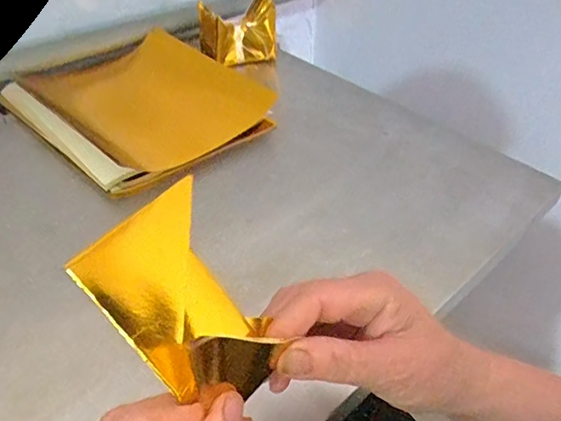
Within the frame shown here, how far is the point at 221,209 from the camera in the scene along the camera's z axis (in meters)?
0.462

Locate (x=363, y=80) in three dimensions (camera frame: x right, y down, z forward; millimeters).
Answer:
(176, -276, 1047)

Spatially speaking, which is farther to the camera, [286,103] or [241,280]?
[286,103]

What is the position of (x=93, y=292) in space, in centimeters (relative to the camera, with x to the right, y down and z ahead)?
(-8.1, 3.6, 21.4)

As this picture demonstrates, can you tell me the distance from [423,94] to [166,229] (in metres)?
0.844

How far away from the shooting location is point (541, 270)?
0.840m

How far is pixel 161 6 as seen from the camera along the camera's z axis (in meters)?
0.766

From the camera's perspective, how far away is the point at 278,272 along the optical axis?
0.419 meters

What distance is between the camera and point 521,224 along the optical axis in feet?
1.579

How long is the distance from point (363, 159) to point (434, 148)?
8.4 cm

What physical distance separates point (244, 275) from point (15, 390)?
0.183 m

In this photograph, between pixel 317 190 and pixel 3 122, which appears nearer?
pixel 317 190

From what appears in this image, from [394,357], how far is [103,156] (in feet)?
1.110

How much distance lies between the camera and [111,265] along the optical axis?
0.220m

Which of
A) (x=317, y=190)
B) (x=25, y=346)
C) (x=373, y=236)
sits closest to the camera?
(x=25, y=346)

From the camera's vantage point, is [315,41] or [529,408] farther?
[315,41]

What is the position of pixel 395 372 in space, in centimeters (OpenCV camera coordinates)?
(5.7, 8.0, 23.8)

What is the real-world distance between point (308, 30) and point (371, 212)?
2.167ft

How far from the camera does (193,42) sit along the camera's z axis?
0.783 meters

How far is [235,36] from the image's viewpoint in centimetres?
67.4

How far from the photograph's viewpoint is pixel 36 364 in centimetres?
33.8

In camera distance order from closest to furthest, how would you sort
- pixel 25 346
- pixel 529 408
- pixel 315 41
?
pixel 529 408, pixel 25 346, pixel 315 41

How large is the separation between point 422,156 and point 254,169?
187mm
